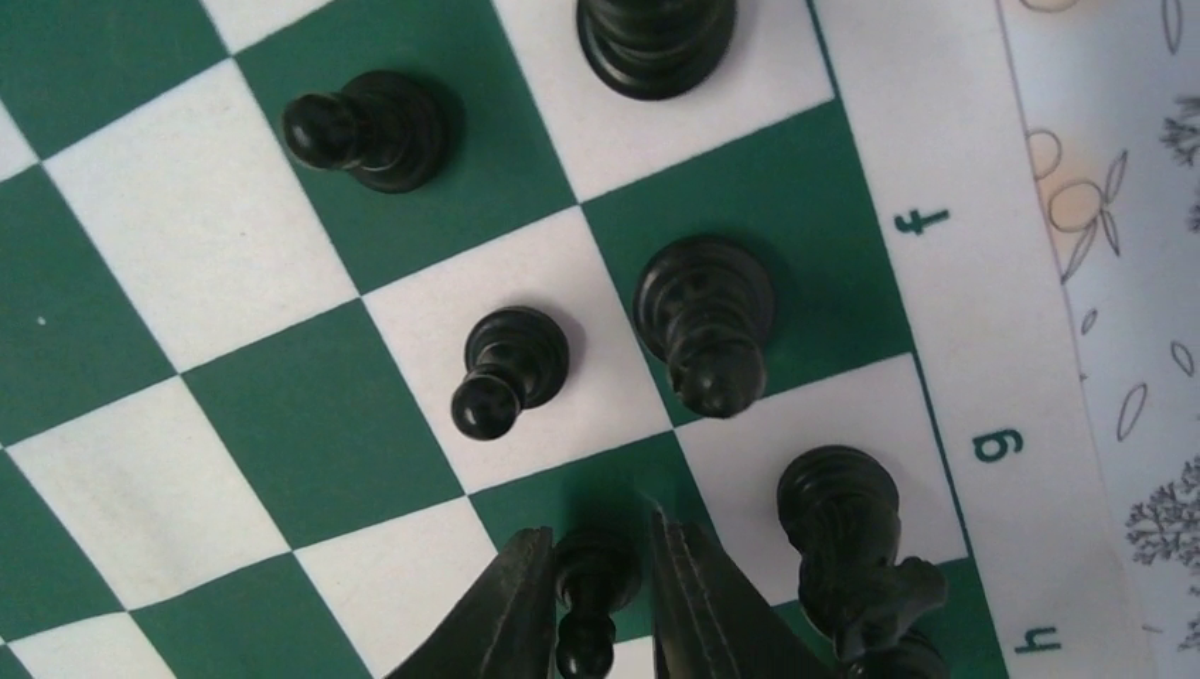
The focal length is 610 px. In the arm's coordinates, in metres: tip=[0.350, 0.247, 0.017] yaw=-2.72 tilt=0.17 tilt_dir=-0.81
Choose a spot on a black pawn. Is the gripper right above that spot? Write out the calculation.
Black pawn: at (518, 357)
Spot straight below the gripper: (615, 560)
Gap right in the image ≈ -0.013 m
Gap up in the image ≈ 0.033 m
Image right, in the arm's axes = (cos(yaw), sin(yaw)) = (cos(-2.72), sin(-2.72)) = (-0.912, -0.409)
Image up, in the arm's axes = (-sin(yaw), cos(yaw)) = (0.409, -0.912)
Move = gap right · image right + gap up · image up = -0.013 · (-0.912, -0.409) + 0.033 · (0.409, -0.912) = (0.025, -0.025) m
New position = tip + move = (0.350, 0.247) + (0.025, -0.025) = (0.375, 0.222) m
Distance to move = √(0.025² + (-0.025)²) = 0.035 m
Lined up (within 0.02 m)? 0.035 ≥ 0.02, so no
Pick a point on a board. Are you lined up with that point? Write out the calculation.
Board: at (261, 512)
Spot straight below the gripper: (615, 560)
Gap right in the image ≈ -0.064 m
Gap up in the image ≈ 0.000 m
Image right, in the arm's axes = (cos(yaw), sin(yaw)) = (cos(-2.72), sin(-2.72)) = (-0.912, -0.409)
Image up, in the arm's axes = (-sin(yaw), cos(yaw)) = (0.409, -0.912)
Move = gap right · image right + gap up · image up = -0.064 · (-0.912, -0.409) + 0.000 · (0.409, -0.912) = (0.058, 0.026) m
New position = tip + move = (0.350, 0.247) + (0.058, 0.026) = (0.408, 0.273) m
Distance to move = √(0.058² + 0.026²) = 0.064 m
Lined up (within 0.02 m)? 0.064 ≥ 0.02, so no
